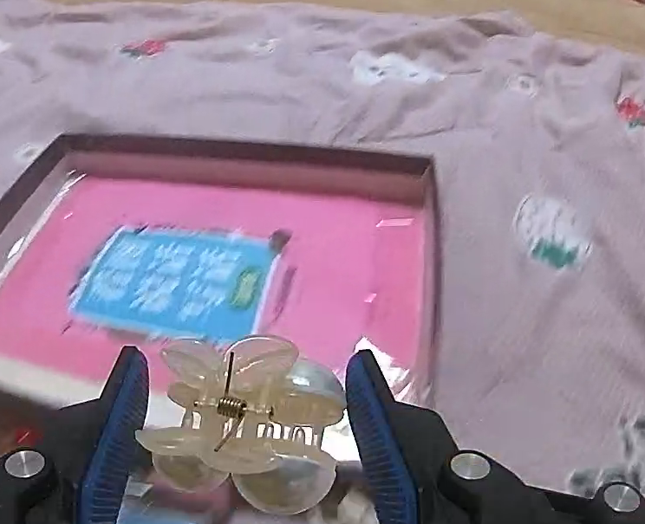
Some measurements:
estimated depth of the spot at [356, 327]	31.1 cm.
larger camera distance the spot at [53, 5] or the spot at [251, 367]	The spot at [53, 5].
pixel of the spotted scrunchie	Spotted scrunchie not visible.
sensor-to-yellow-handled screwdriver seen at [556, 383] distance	Not visible.
